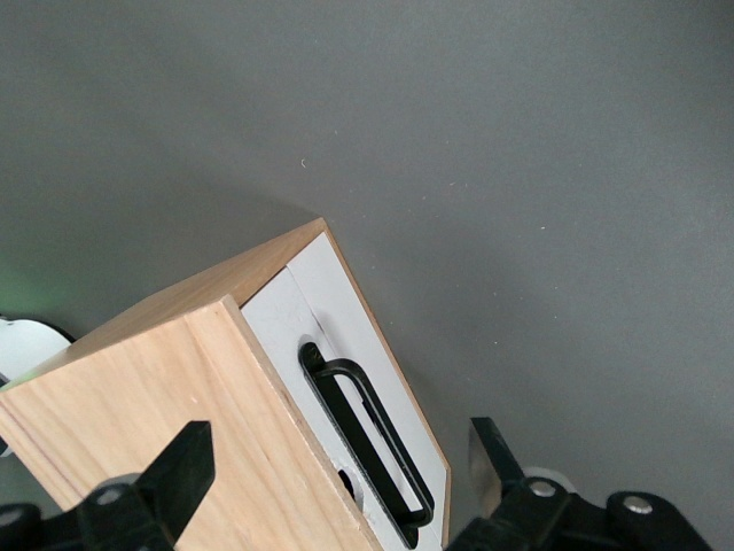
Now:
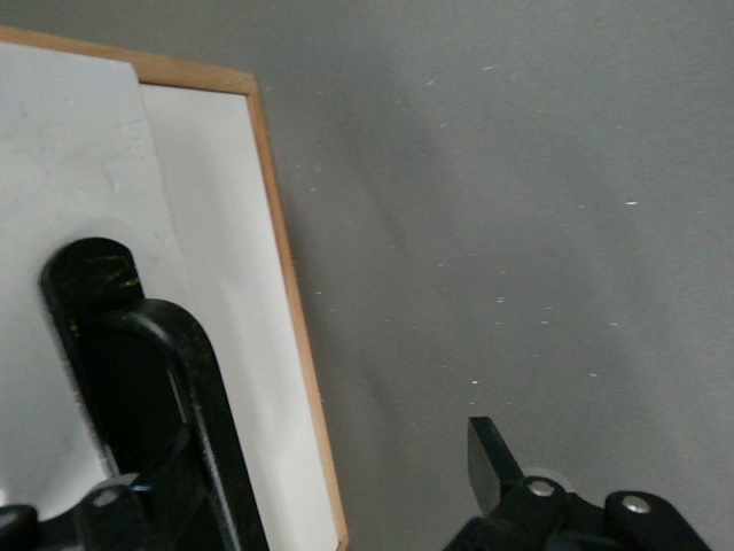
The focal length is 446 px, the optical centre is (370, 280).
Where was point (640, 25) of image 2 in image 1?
[518, 150]
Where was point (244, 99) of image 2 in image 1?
[324, 233]
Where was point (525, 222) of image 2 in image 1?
[495, 252]
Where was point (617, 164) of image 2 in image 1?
[530, 212]
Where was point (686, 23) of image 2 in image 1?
[537, 145]
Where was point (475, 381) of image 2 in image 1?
[497, 344]
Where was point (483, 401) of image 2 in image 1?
[505, 353]
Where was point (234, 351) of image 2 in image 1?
[369, 370]
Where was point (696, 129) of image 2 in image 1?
[560, 187]
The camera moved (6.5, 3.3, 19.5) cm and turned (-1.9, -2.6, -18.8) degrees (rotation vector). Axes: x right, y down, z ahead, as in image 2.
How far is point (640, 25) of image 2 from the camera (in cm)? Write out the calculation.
Same point in image 1: (518, 150)
Lens distortion: small
With the camera's turn undone = (518, 150) rotated by (1.9, 2.6, 18.8) degrees = (579, 191)
Shift in y = 191 - 25 = 166 px
Pixels from centre = 191 - 280 = -89 px
Depth = (focal length × move down - pixels from centre × move ahead) / shift = (446 × 3.3 - (-89) × 19.5) / 166 = (1471.8 - (-1735.5)) / 166 = 3207.3 / 166 = 19.3 cm
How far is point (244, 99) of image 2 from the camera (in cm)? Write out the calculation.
Same point in image 1: (324, 233)
Lens distortion: small
With the camera's turn undone = (324, 233) rotated by (1.9, 2.6, 18.8) degrees = (364, 209)
Shift in x = 364 - 244 = 120 px
Pixels from centre = 364 - 370 = -6 px
Depth = (focal length × move right - pixels from centre × move ahead) / shift = (446 × 6.5 - (-6) × 19.5) / 120 = (2899 - (-117)) / 120 = 3016 / 120 = 25.1 cm
